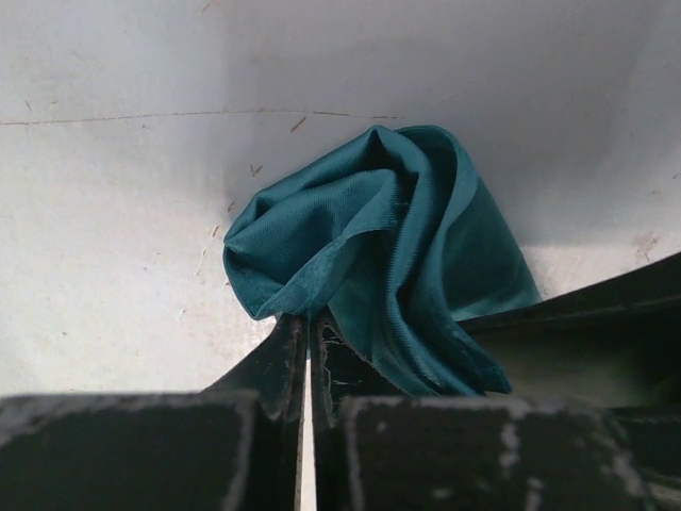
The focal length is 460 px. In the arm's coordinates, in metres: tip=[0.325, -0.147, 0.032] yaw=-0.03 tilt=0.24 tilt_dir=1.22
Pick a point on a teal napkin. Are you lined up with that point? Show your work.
Teal napkin: pixel (375, 238)
Spot straight below the gripper: (307, 270)
Offset right in the picture ≈ 0.018 m
Offset up in the picture ≈ 0.029 m
Picture right, in the arm's axes = (cos(yaw), sin(yaw)) = (cos(-0.03), sin(-0.03)) = (1.000, -0.030)
Picture up, in the arm's axes = (-sin(yaw), cos(yaw)) = (0.030, 1.000)
Move = offset right × picture right + offset up × picture up = 0.018 × (1.000, -0.030) + 0.029 × (0.030, 1.000) = (0.019, 0.028) m
New position = tip + move = (0.325, -0.147) + (0.019, 0.028) = (0.344, -0.119) m
Length of the move = √(0.019² + 0.028²) = 0.034 m
Lined up (within 0.02 m)? 0.034 ≥ 0.02, so no
